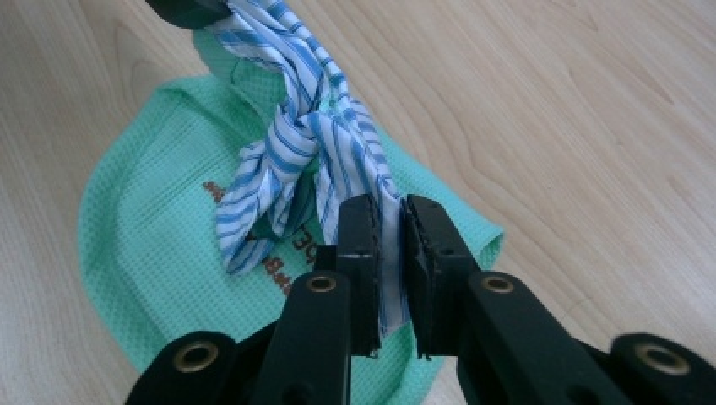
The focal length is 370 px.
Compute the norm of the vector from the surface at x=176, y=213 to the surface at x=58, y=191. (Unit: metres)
0.053 m
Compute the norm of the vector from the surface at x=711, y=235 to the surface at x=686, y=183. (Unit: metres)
0.033 m
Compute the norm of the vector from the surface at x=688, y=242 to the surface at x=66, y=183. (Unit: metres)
0.323 m
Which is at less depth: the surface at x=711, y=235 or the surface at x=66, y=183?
the surface at x=66, y=183
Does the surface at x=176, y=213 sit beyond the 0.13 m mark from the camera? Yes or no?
yes
